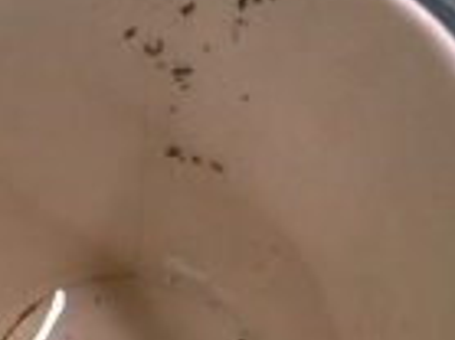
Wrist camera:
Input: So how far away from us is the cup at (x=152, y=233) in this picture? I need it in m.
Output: 0.157 m.
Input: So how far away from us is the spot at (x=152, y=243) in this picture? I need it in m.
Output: 0.161 m.
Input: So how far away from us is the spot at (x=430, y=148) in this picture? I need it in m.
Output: 0.088 m.
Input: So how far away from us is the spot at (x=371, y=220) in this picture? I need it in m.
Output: 0.100 m.
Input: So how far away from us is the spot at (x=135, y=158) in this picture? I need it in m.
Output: 0.132 m.
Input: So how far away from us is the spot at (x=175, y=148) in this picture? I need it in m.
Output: 0.129 m.
